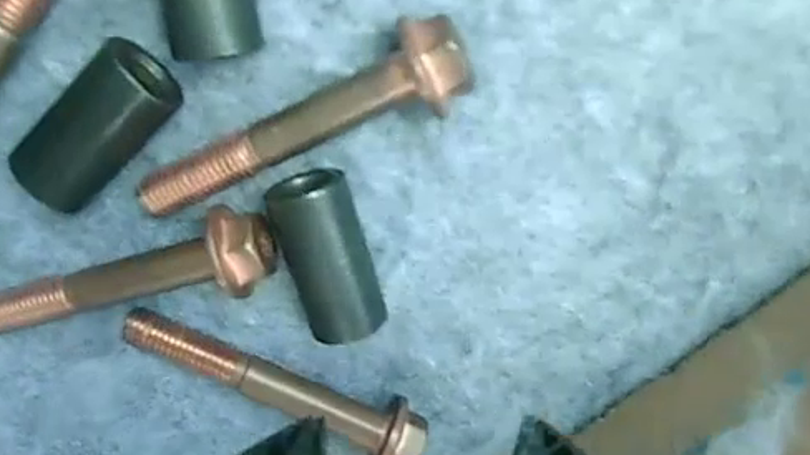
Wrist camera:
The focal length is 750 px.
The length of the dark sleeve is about 37 mm.
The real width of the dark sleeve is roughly 17 mm.
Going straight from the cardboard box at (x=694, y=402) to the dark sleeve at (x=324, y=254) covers 86 mm.
